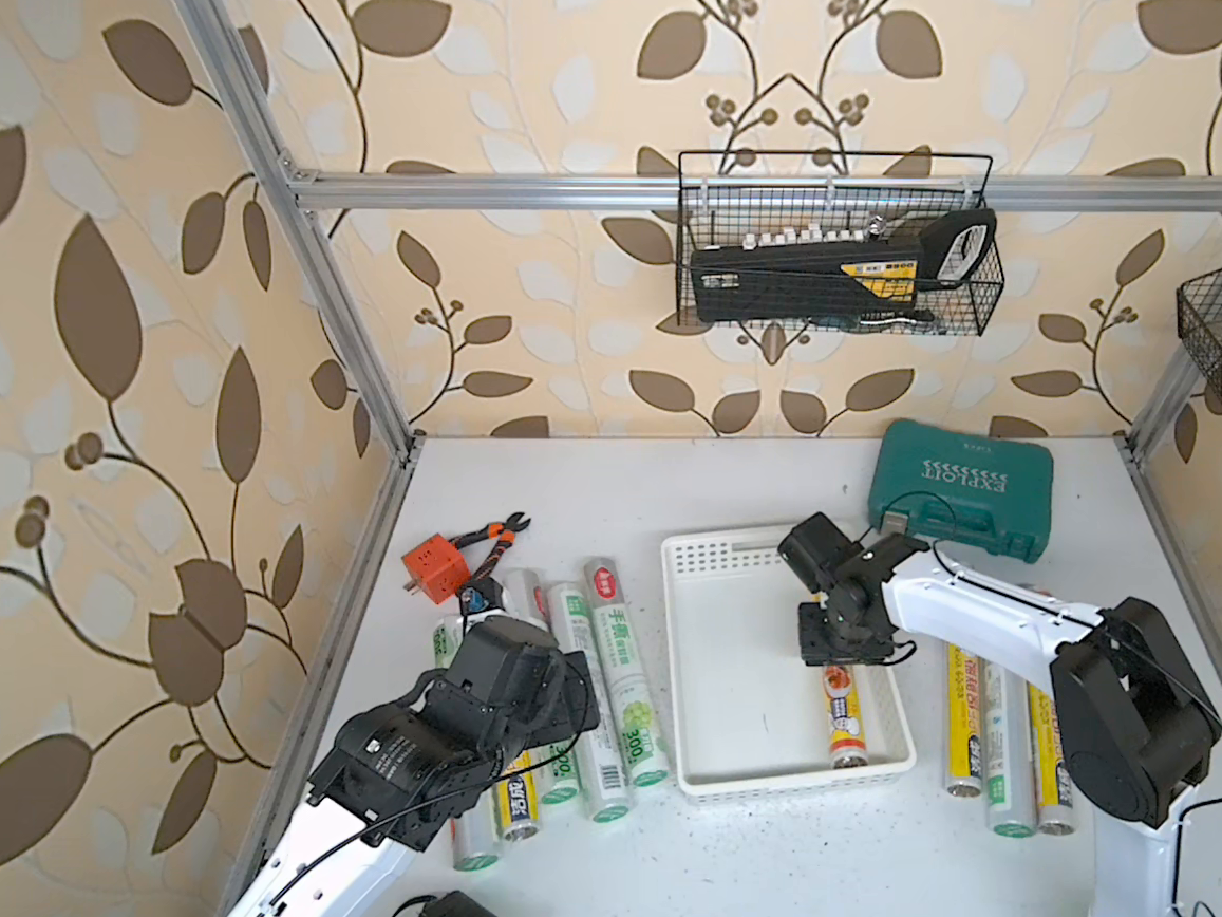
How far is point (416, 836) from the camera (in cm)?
46.3
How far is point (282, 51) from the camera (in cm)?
83.5
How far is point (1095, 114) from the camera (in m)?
0.879
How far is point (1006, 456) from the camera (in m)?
1.149
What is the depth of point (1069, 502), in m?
1.159
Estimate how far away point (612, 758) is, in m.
0.865
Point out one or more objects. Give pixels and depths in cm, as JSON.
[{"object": "black yellow tool in basket", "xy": [870, 269], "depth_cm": 82.4}]
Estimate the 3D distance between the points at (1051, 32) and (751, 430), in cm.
65.2
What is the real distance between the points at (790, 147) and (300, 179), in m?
0.580
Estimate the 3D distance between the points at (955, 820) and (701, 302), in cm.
64.6
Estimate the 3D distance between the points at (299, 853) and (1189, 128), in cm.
110.1
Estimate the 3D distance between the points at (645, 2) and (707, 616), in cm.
69.7
